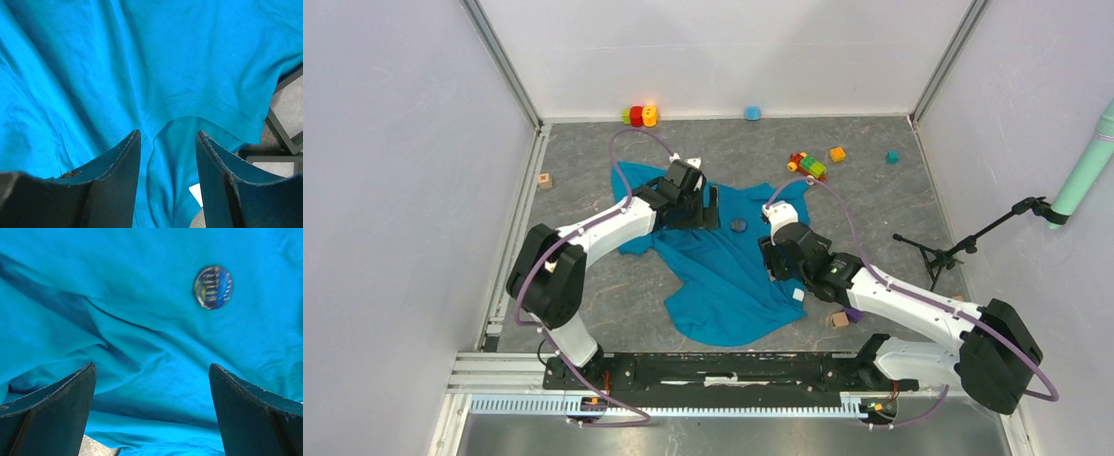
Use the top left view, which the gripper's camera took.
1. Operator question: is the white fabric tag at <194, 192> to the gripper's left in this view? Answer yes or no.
No
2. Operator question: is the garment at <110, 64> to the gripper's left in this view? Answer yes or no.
Yes
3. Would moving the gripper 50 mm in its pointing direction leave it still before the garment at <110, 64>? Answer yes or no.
Yes
